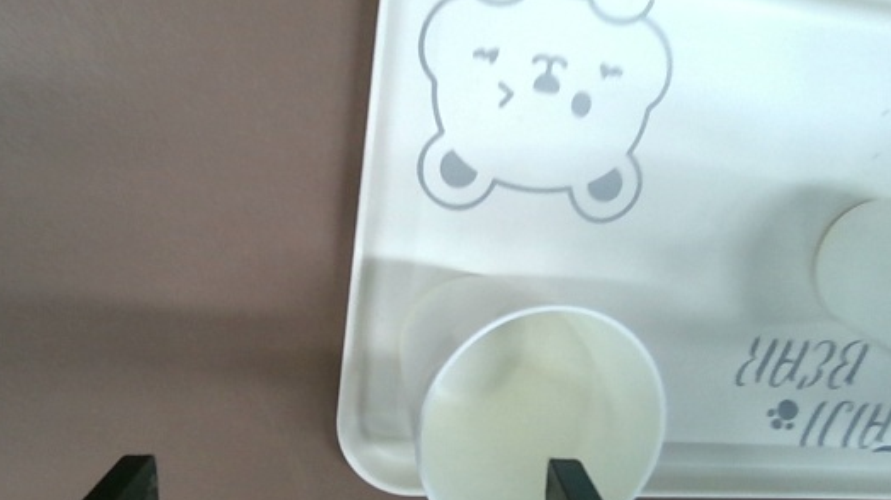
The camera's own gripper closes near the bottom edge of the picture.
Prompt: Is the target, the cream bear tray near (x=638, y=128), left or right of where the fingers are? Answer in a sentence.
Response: Horizontally, the cream bear tray near (x=638, y=128) is offset from the gripper to the right.

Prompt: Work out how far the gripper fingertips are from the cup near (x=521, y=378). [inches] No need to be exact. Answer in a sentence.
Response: The separation between the fingertips and the cup near (x=521, y=378) measures 5 in.

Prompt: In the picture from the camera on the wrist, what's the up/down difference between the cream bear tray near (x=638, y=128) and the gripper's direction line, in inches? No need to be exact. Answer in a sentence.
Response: In the eye-in-hand camera, the up/down gap between the gripper's aim and the cream bear tray near (x=638, y=128) is 4 in up.

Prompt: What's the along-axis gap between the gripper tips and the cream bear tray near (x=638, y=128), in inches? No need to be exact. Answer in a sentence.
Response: Looking down the gripper's axis, the fingertips are behind the cream bear tray near (x=638, y=128) by 4 in.

